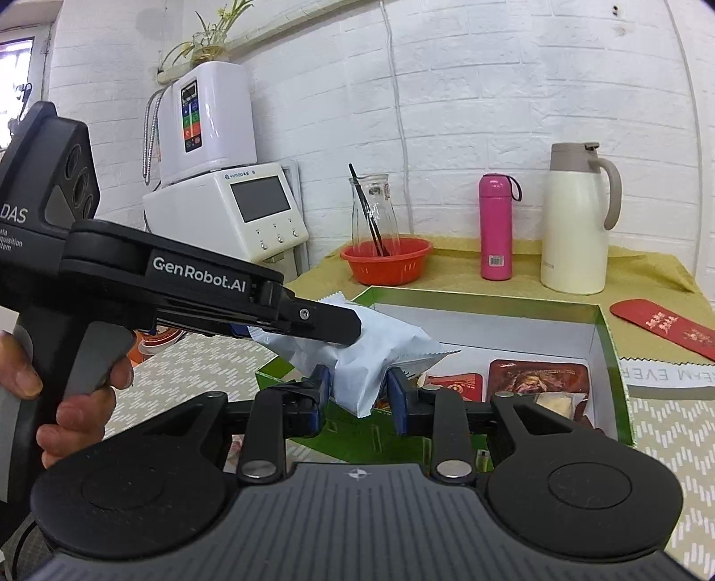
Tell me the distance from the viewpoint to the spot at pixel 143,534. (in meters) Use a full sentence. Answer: The spot at pixel 143,534 sits 0.032m from the camera.
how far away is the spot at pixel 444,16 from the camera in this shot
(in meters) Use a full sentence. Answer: The spot at pixel 444,16 has a depth from the camera of 0.513m.
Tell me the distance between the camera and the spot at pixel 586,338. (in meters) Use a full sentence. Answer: From where the picture was taken, the spot at pixel 586,338 is about 0.301m away.
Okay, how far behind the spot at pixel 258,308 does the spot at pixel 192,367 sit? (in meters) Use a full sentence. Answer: Along the optical axis, the spot at pixel 192,367 is offset behind the spot at pixel 258,308 by 0.292m.
